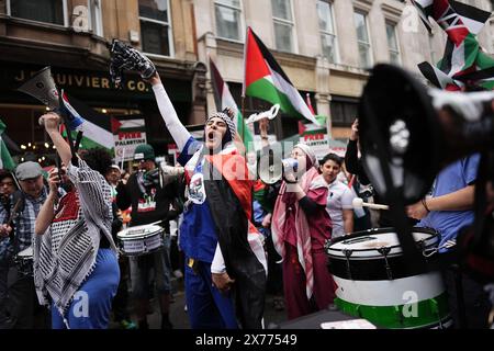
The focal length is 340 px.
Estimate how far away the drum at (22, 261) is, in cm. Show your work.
Opposite edges: (28, 246), (28, 276)
True size ≈ 29.6 cm
Size in pixels = 276 − 246 = 30 px
Depth = focal length × true size / size in pixels = 340 × 29.6 / 30 = 335.5 cm
